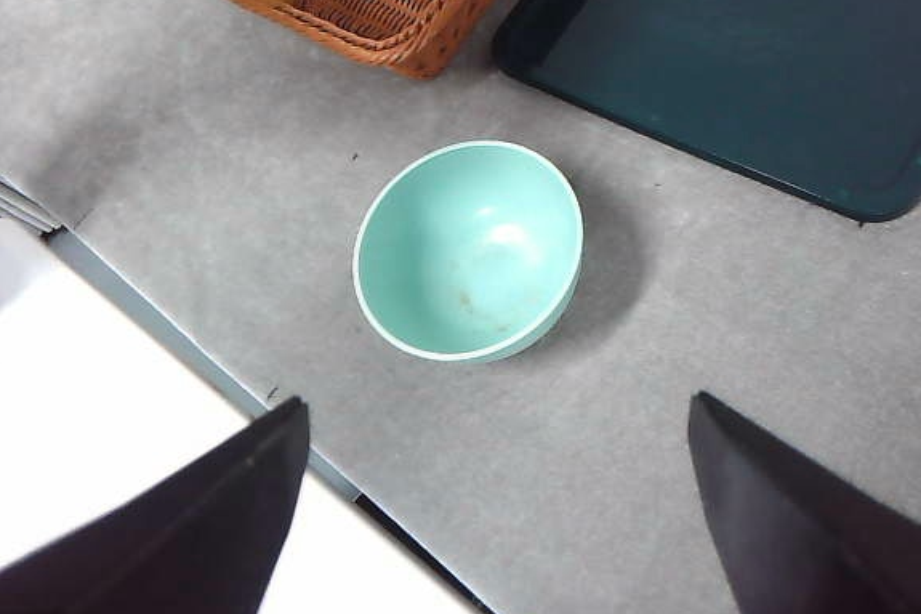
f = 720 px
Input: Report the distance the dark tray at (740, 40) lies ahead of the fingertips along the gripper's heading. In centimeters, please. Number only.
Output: 33.3
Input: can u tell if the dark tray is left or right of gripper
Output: right
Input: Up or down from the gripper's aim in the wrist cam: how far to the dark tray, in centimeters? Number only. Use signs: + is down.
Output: -3.0
